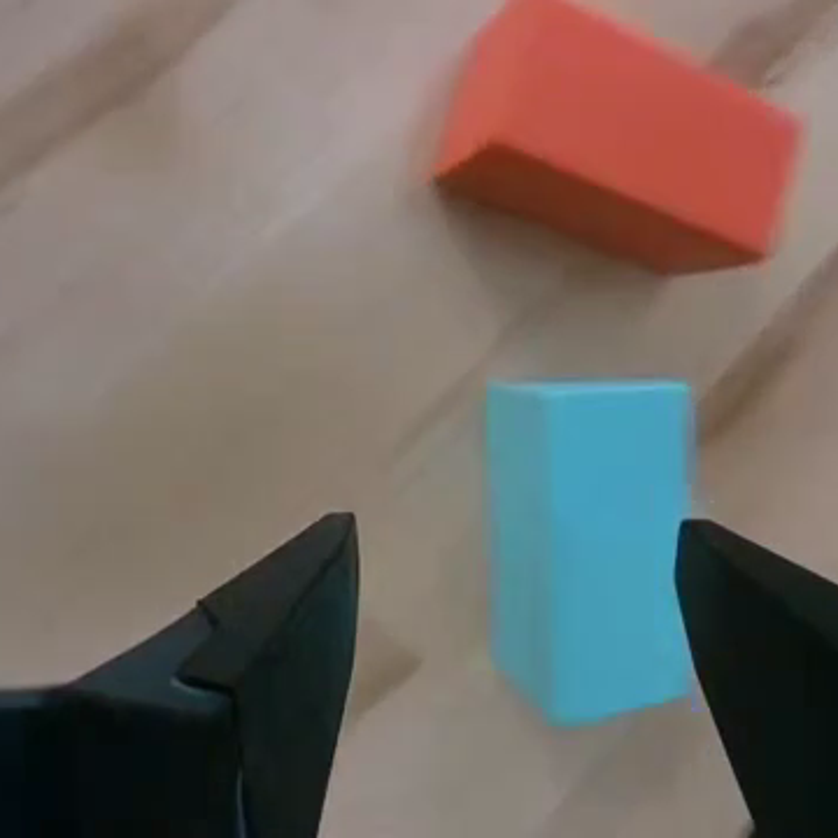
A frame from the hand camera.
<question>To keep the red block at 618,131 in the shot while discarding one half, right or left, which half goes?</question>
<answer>Left</answer>
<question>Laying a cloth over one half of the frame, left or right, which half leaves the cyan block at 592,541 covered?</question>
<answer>Right</answer>
